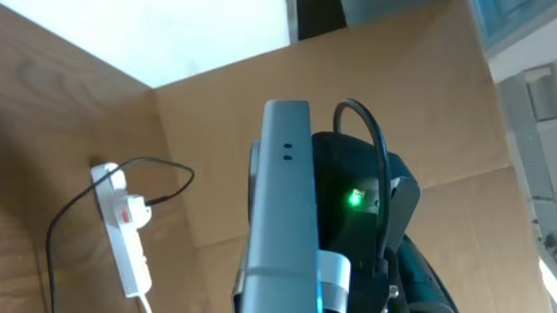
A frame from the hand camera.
Operator: What's the depth to the socket at pixel (125, 227), in cm? A rough figure will do. Just the number.
Robot: 64
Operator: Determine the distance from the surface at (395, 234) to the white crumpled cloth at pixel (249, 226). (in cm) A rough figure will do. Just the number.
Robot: not found
Operator: Between the surface at (508, 284) and the surface at (461, 117), what's the distance, in cm? A rough figure will do. Just the number.
Robot: 40
Operator: Compute the depth of the surface at (430, 43) in camera coordinates. (in cm) A rough figure will do. Just the number.
Robot: 103
